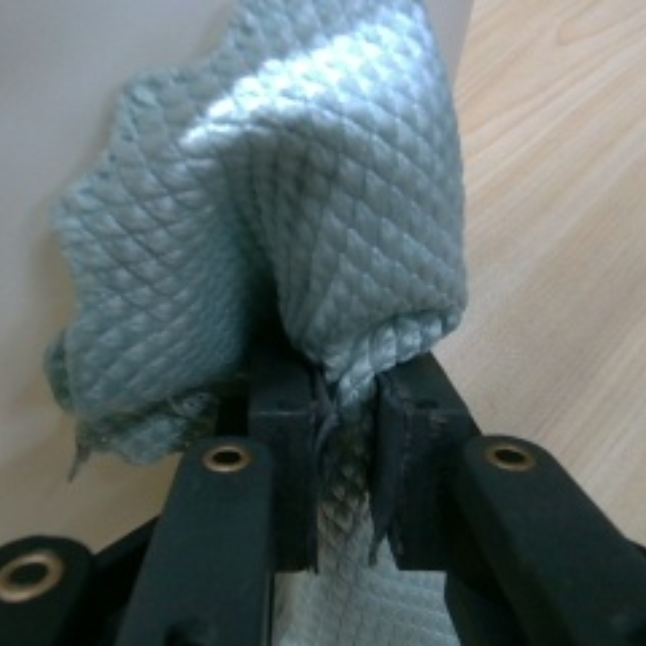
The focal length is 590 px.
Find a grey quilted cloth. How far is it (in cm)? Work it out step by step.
Pixel: (262, 208)
Opposite edges: (74, 321), (456, 321)
Apparent size = 456 − 74 = 382 px
Real size ≈ 5.7 cm
Distance from the camera = focal length × real size ÷ apparent size = 590 × 5.7 ÷ 382 = 8.8 cm
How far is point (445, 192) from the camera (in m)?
0.08
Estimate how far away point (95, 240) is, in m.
0.08
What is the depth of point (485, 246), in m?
0.20
